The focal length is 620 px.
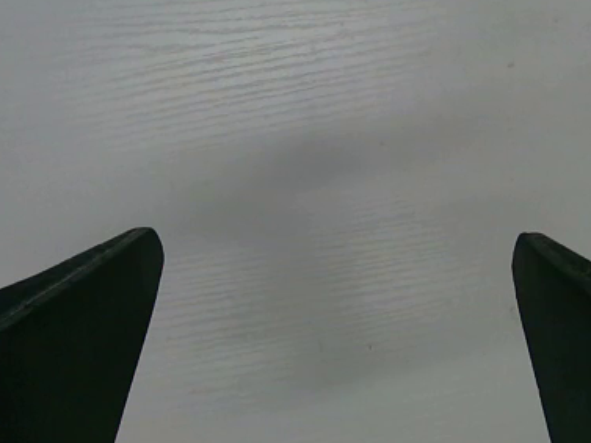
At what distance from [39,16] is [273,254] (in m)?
0.15

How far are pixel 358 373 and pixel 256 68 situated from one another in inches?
6.19

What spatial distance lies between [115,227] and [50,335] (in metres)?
0.19

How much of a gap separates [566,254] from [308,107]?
0.18 m

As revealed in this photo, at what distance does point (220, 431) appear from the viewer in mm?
313

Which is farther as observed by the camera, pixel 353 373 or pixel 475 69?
pixel 353 373

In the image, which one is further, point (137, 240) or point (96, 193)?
point (96, 193)

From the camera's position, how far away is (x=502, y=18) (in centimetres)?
28.2

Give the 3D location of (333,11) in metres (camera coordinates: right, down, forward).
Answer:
(0.018, -0.098, 0.279)

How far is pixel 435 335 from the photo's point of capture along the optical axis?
309 millimetres

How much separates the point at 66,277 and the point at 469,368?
246 millimetres

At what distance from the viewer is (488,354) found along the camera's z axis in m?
0.31

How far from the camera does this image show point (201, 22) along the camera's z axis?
0.28 metres

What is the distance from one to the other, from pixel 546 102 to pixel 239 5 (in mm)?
156

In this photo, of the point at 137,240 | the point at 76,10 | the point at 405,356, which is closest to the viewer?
the point at 137,240

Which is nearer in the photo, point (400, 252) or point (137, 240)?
point (137, 240)

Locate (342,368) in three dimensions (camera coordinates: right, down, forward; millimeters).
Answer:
(24, 73, 310)

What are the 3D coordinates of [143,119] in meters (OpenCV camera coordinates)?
(-0.069, -0.047, 0.285)

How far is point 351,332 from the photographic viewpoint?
0.31 metres

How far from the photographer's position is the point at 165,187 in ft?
0.95

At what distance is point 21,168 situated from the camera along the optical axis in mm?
287

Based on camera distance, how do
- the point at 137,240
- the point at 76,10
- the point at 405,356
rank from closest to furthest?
1. the point at 137,240
2. the point at 76,10
3. the point at 405,356

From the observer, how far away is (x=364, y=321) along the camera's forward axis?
12.04 inches
